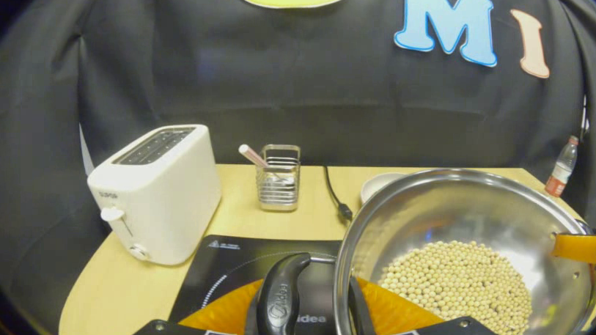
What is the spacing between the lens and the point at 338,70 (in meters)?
0.53

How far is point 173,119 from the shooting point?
1.907 ft

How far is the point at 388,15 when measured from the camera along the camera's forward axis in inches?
17.28

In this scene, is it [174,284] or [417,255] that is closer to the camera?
[417,255]

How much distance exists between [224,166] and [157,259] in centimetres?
39.3

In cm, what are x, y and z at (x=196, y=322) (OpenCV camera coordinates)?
(-4.7, 7.8, 7.5)

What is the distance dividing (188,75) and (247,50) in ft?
0.57

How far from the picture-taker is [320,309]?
0.645 feet

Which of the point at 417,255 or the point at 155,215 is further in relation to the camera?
the point at 155,215

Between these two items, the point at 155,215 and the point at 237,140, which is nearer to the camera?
the point at 155,215

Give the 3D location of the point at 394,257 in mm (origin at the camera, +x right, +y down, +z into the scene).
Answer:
(92, 100, 198)

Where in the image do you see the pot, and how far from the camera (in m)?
(460, 264), 0.178 m

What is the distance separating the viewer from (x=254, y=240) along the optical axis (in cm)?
30.2

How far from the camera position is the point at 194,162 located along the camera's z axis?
0.36 m

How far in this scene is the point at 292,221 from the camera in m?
0.43

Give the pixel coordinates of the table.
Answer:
(115,295)

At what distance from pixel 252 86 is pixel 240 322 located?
56.4 centimetres

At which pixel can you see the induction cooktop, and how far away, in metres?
[226,269], 0.255 metres

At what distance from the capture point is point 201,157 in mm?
383

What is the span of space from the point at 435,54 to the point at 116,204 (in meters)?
0.77
